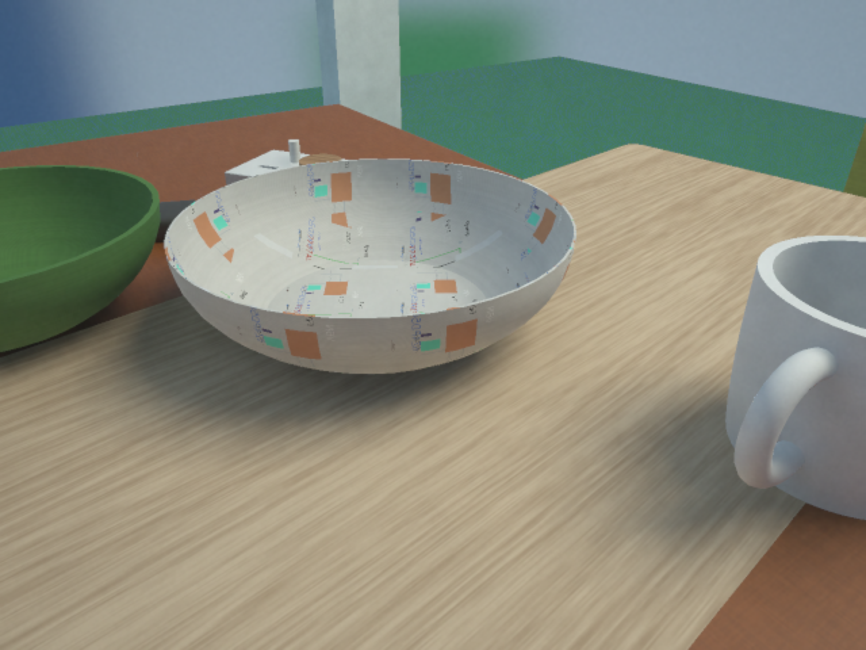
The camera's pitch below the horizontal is 31 degrees.
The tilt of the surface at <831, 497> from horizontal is 82 degrees.
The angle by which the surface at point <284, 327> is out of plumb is 7 degrees.
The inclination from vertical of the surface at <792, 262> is 0 degrees.
